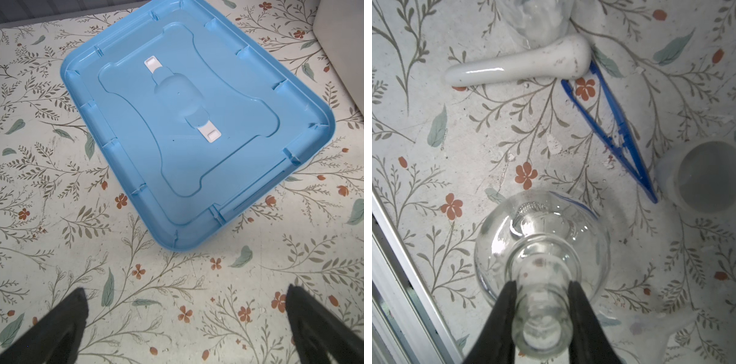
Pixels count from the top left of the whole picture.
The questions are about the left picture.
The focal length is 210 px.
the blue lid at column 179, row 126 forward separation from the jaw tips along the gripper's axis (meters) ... 0.206
